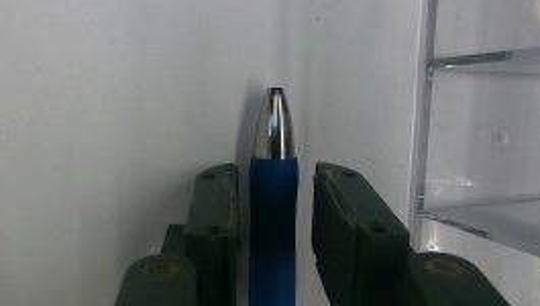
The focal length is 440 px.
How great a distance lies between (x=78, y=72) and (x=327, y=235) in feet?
0.207

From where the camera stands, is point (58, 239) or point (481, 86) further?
point (481, 86)

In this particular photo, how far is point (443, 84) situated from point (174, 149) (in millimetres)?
80

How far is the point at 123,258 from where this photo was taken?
10.3cm

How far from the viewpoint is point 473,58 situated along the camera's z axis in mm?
134

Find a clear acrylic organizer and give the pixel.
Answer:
(538, 135)

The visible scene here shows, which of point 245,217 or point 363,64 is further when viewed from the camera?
point 363,64

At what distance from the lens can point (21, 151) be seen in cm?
9.2

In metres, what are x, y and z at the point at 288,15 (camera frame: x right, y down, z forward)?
(0.004, -0.034, 0.112)

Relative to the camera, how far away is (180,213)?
0.107m

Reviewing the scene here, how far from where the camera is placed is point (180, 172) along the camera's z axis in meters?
0.106

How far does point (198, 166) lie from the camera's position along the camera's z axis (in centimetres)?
10.7

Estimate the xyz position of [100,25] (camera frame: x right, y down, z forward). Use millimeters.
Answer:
(-37, -28, 95)

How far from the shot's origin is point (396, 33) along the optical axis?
0.410 ft

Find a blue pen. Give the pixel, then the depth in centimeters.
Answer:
(274,237), 9.1 centimeters

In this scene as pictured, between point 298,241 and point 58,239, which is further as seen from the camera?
point 298,241

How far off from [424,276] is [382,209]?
0.61 inches

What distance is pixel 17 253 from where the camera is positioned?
93 mm

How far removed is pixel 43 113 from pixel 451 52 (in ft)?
0.360
